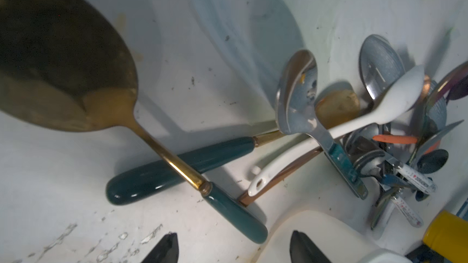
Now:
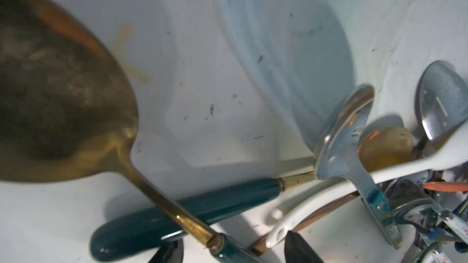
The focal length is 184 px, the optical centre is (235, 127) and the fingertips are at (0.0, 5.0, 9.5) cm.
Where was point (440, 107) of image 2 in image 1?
[378, 72]
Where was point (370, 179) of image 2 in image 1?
[328, 135]
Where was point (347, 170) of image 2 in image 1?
[307, 127]
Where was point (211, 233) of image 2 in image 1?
[202, 180]
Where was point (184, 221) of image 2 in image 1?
[180, 170]
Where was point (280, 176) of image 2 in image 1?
[254, 135]
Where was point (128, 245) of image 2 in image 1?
[135, 192]
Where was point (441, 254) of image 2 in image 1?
[398, 199]
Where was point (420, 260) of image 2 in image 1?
[383, 207]
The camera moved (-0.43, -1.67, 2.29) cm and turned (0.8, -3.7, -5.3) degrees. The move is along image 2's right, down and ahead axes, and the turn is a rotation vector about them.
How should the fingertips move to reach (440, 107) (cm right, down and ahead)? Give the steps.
Same point in image 1: (378, 72)
Lens distortion: small
With the camera's turn undone = (378, 72) rotated by (-0.8, 3.7, 5.3) degrees = (402, 86)
Parallax in x = 402 - 440 = -38 px
Pixels from centre = 402 - 235 = 167 px
Depth = (focal length * move right - pixels from centre * move ahead) / parallax = (184 * (-0.43) - 167 * 2.29) / (-38) = (-79.12 - 382.43) / (-38) = -461.55 / (-38) = 12.1 cm
Right of the camera = (x - centre x) * depth / focal length = (440 - 235) * 12.1 / 184 = 13.5 cm
Down from the camera = (y - centre y) * depth / focal length = (107 - 127) * 12.1 / 184 = -1.3 cm
Offset = (right, down, depth) - fingertips = (13.5, -1.3, 12.1) - (0.0, 5.0, 9.5) = (13.5, -6.3, 2.6) cm
Between the fingers? no
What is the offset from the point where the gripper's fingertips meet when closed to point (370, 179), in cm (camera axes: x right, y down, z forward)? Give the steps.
Same point in image 1: (328, 135)
Lens distortion: small, but non-square pixels can throw off triangulation
Depth ~ 11.4 cm
Right of the camera ~ 8.4 cm
Down from the camera ~ 3.0 cm
Offset = (right, down, depth) - fingertips = (8.4, 3.0, 11.4) - (0.0, 5.0, 9.5) = (8.4, -2.0, 1.9) cm
Between the fingers? no
